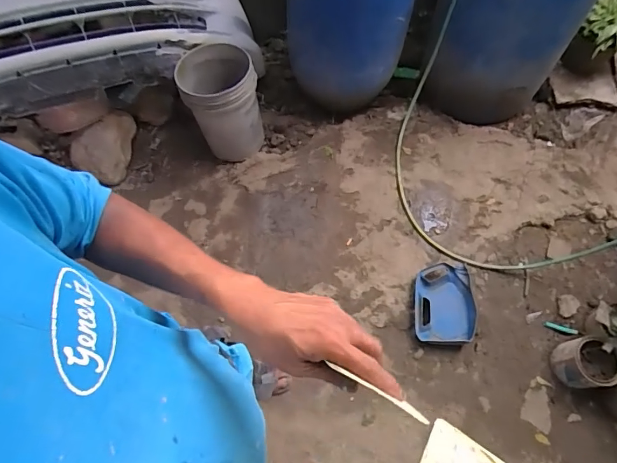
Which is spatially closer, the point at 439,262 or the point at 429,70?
the point at 439,262

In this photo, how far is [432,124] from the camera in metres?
1.954

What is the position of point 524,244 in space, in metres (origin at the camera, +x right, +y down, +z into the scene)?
(0.872, 0.053, 1.692)

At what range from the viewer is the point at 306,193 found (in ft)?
5.977

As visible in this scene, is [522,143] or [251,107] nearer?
[251,107]

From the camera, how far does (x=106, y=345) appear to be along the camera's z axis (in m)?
0.293

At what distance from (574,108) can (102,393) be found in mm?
2379

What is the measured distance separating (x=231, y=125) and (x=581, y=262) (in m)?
1.514

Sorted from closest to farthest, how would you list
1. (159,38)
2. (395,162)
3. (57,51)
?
(57,51), (159,38), (395,162)

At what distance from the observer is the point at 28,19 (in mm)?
1555

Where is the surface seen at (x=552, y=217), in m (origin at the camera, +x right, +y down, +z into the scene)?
(1.004, -0.059, 1.724)

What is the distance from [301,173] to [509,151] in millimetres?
948

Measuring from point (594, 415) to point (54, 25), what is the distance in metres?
2.367

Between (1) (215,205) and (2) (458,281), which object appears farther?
(1) (215,205)

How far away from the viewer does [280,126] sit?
80.82 inches

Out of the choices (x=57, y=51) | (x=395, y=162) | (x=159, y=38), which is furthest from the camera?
(x=395, y=162)

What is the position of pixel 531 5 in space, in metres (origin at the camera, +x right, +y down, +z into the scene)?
(0.791, -0.802, 1.485)

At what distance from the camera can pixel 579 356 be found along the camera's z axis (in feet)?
4.651

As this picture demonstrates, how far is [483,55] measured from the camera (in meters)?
1.689

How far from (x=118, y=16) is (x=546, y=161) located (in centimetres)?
190.7

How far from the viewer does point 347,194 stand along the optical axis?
179.8cm

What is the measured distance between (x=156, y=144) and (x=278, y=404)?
51.31 inches

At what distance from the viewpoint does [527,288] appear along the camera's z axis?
1627 millimetres
